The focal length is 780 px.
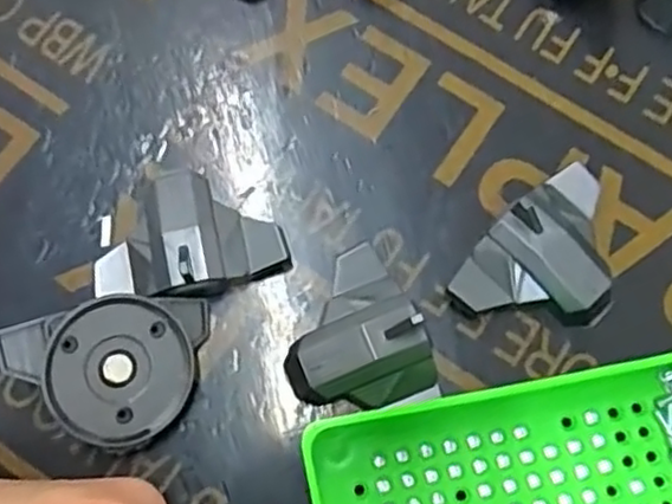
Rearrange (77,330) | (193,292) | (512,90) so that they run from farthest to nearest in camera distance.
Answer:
1. (512,90)
2. (193,292)
3. (77,330)

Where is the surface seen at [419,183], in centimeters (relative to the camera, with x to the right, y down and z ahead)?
(2.8, -2.3, 26.0)

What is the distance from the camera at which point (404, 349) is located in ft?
0.75

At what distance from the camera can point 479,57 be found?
270 millimetres

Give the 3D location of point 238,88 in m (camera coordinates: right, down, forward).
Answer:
(-0.034, -0.057, 0.268)

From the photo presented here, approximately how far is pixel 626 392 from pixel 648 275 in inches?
1.69

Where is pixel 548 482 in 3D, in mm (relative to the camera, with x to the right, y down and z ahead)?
(61, 66, 224)

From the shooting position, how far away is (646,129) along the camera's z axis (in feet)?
0.87

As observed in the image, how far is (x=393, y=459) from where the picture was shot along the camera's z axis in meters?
0.23

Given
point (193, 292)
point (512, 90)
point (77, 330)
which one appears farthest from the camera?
point (512, 90)

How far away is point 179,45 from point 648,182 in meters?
0.17

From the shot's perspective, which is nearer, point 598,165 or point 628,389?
point 628,389

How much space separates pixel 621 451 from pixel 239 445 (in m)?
0.11

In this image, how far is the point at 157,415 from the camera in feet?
0.74

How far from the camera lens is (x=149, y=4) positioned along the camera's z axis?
0.912 feet

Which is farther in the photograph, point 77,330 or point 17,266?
point 17,266

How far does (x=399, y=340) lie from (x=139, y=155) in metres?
0.11

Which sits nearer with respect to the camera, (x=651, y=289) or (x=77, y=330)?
(x=77, y=330)

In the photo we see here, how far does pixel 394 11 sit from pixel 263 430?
15.1 cm

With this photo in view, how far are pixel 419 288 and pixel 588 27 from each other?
0.11 meters

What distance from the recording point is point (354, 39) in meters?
0.27

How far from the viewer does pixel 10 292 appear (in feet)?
0.81

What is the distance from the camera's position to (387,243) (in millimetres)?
254
